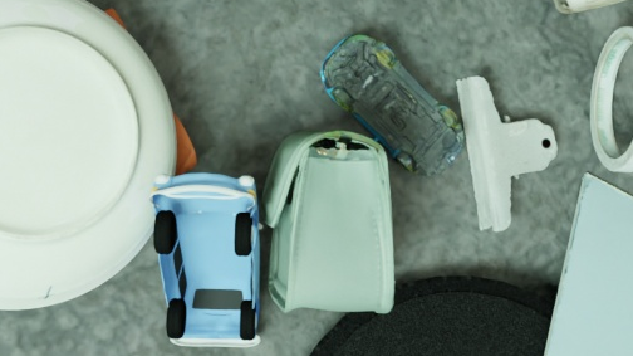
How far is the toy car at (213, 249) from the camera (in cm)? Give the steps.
Edge pixels: (206, 173), (206, 346)
True size ≈ 10.0 cm
Size in pixels = 346 - 173 = 173 px
Focal length ≈ 1150 px
Distance from the camera = focal length * true size / size in pixels = 1150 * 10.0 / 173 = 66.5 cm
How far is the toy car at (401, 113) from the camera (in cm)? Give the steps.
Edge pixels: (333, 47), (452, 164)
True size ≈ 10.7 cm
Size in pixels = sqrt((452 - 333)^2 + (164 - 47)^2) = 167 px
Distance from the camera = focal length * true size / size in pixels = 1150 * 10.7 / 167 = 73.7 cm
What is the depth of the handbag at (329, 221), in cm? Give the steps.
Edge pixels: (329, 130), (329, 311)
True size ≈ 10.7 cm
Size in pixels = 311 - 130 = 181 px
Distance from the camera = focal length * true size / size in pixels = 1150 * 10.7 / 181 = 68.0 cm
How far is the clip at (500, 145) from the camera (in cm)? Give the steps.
Edge pixels: (476, 76), (500, 232)
True size ≈ 10.2 cm
Size in pixels = sqrt((500 - 476)^2 + (232 - 76)^2) = 158 px
Distance from the camera = focal length * true size / size in pixels = 1150 * 10.2 / 158 = 74.2 cm
